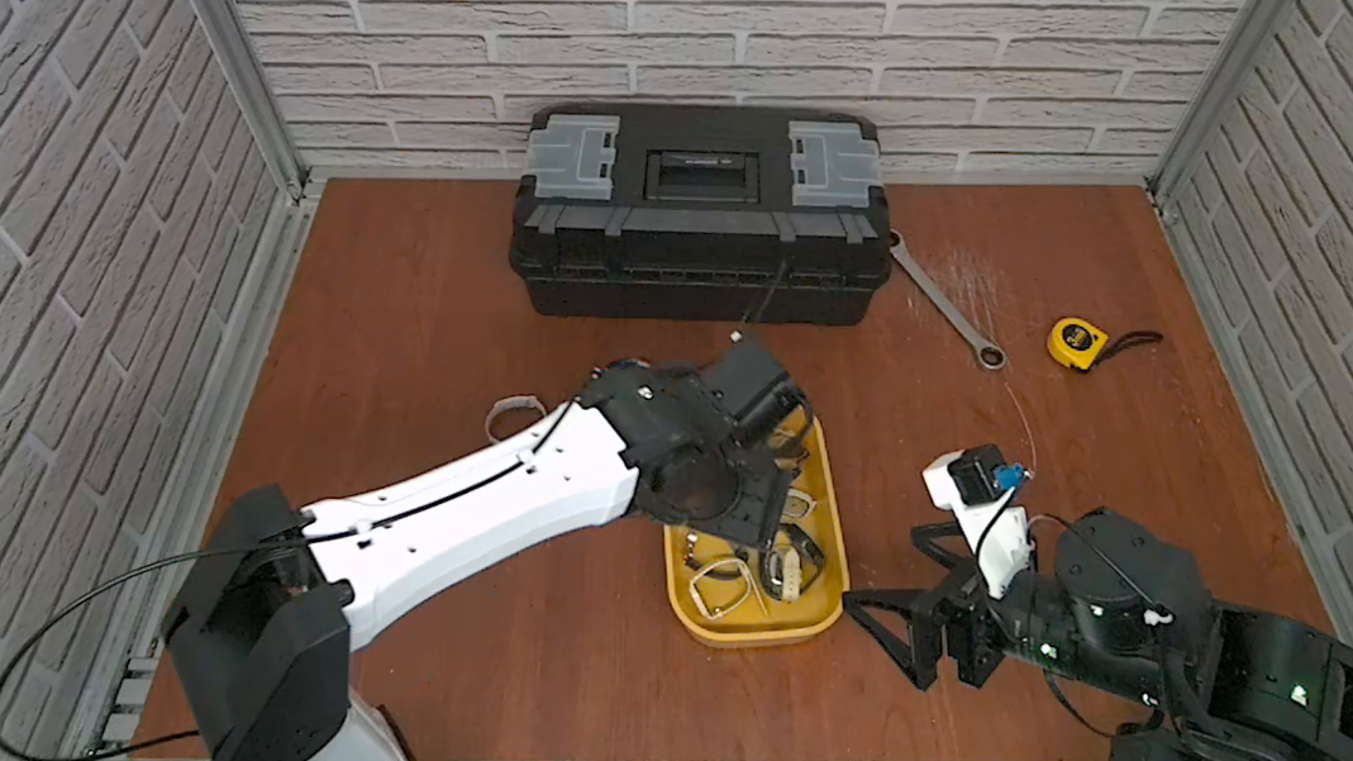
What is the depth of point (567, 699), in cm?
82.9
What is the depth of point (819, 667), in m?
0.84
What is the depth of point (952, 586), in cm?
60.3
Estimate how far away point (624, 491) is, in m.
0.54
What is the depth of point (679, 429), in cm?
56.4
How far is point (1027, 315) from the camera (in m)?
1.10
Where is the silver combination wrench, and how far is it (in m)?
(990, 356), 1.054 m
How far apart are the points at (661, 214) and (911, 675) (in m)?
0.51
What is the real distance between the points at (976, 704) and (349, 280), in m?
0.83
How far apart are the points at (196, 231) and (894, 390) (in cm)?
80.7
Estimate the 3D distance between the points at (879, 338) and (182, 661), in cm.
78.3
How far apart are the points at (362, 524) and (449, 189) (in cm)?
81.3
